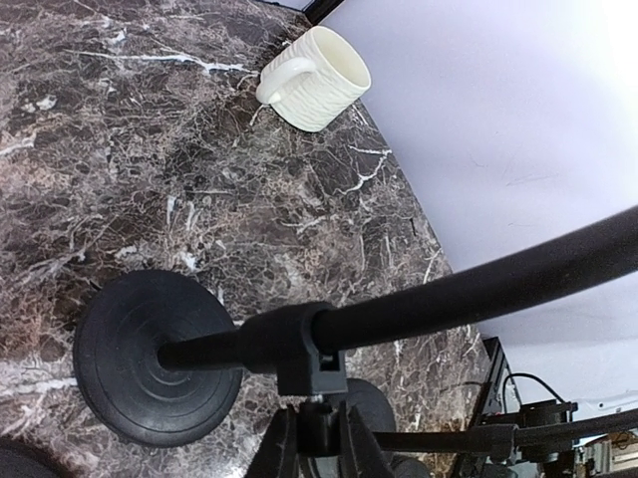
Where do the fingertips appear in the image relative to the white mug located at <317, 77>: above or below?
The fingertips appear below the white mug located at <317, 77> in the image.
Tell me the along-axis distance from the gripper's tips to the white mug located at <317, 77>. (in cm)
About 28.6 cm along the axis.
